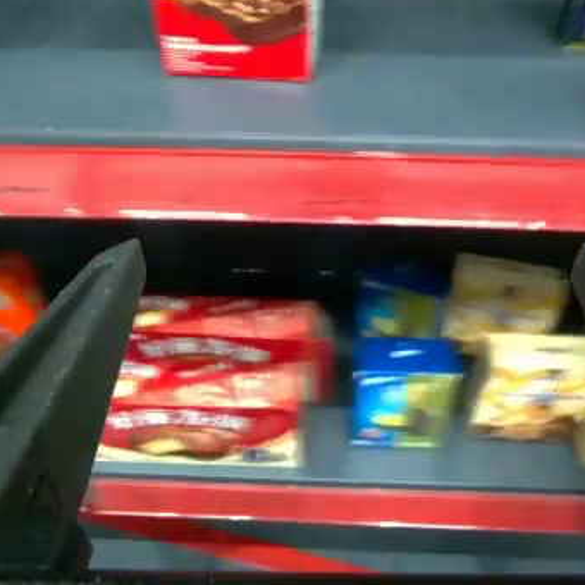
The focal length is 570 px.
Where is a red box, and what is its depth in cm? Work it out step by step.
Location: (234, 11)
Edge pixels: (155, 23), (319, 23)
Apparent size = 319 − 155 = 164 px
Real size ≈ 10.5 cm
Distance = focal length × real size ÷ apparent size = 570 × 10.5 ÷ 164 = 36.5 cm
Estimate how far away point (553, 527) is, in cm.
68.4
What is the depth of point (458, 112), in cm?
35.2
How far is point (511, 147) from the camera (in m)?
0.322
